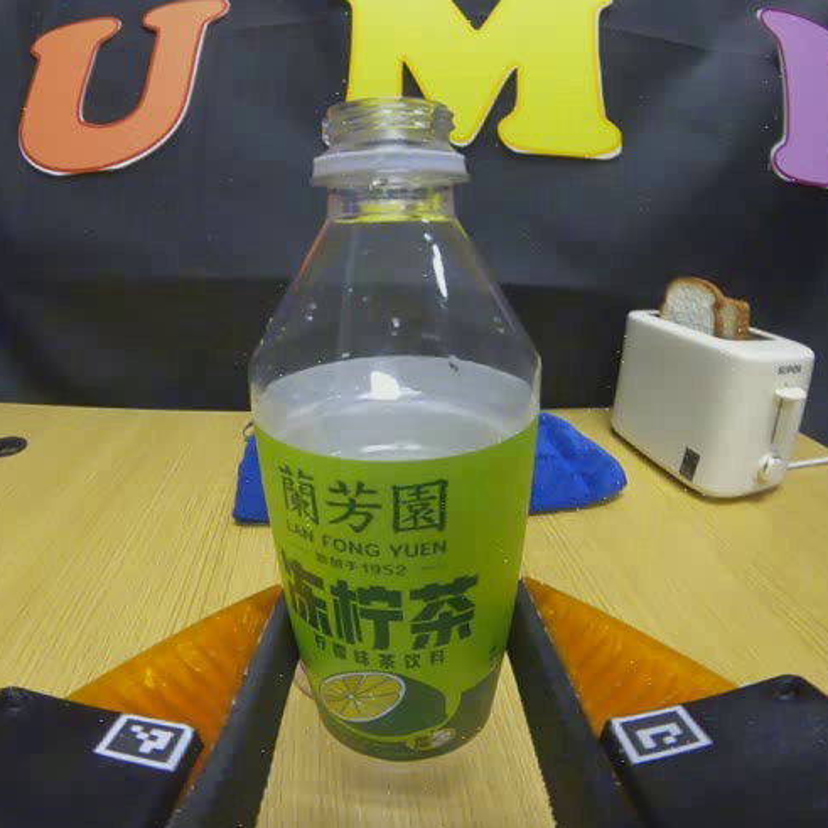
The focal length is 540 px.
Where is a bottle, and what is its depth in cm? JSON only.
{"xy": [398, 356], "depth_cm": 9.2}
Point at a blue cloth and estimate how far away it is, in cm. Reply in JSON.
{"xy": [577, 478], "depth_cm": 41.6}
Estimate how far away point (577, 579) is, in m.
0.31
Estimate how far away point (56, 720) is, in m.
0.06
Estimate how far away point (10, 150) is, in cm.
51.2
